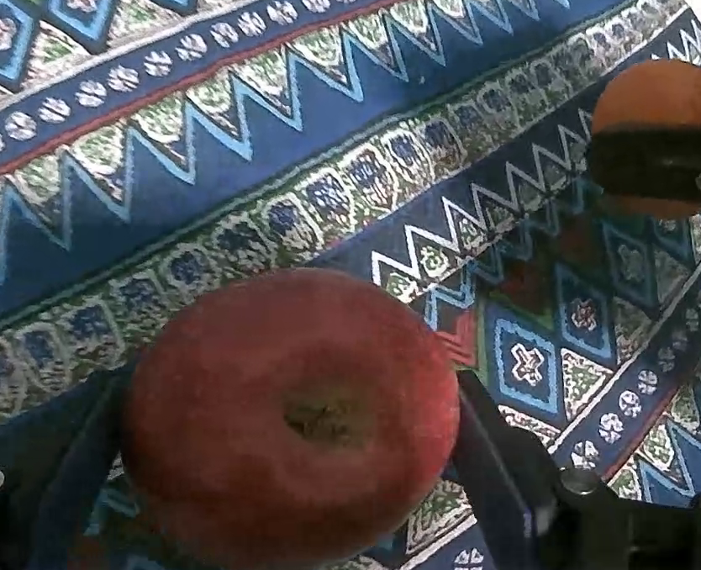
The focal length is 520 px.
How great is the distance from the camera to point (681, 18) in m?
0.23

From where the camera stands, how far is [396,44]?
19.9 centimetres

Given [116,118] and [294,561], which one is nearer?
[294,561]

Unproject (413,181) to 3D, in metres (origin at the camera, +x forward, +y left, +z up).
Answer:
(0.184, -0.023, 0.037)

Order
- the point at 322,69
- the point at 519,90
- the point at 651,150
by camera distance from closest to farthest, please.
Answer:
the point at 651,150, the point at 322,69, the point at 519,90

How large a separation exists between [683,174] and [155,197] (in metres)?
0.15

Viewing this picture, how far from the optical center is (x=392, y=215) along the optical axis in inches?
7.09

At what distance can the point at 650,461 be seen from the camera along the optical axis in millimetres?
166

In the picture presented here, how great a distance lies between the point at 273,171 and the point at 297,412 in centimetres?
10.8

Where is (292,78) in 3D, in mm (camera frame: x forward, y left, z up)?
(182, 21, 77)

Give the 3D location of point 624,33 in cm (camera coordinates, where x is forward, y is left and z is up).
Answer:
(22.8, -15.4, 13.0)

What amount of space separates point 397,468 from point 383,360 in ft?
0.07

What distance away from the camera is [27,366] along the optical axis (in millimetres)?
135

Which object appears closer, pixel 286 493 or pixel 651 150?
pixel 286 493

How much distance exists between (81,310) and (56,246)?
2.3cm

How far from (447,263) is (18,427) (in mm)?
152

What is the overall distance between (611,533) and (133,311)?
0.14 m

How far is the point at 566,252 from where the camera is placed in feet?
0.63

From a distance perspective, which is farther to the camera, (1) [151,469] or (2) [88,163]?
(2) [88,163]

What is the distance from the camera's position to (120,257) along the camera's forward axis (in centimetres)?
15.2

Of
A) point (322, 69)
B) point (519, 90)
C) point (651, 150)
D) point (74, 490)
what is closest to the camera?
point (74, 490)

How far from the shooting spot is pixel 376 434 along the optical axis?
0.288ft

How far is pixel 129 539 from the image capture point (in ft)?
0.43
